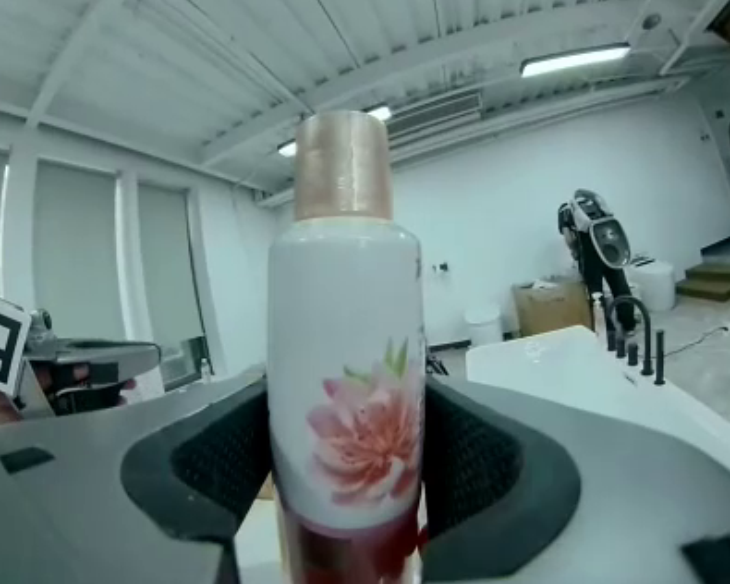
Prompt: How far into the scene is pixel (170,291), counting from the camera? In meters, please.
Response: Pixel (170,291) sits about 2.581 meters away.

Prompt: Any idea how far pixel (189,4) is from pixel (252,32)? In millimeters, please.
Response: My estimate is 469 millimeters.

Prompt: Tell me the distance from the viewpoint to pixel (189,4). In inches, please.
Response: The depth is 36.0 inches.

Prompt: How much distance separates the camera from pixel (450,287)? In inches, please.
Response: Roughly 136.7 inches.

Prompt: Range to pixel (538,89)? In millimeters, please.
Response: I'd say 2526 millimeters.

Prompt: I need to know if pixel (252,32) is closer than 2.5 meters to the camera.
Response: yes

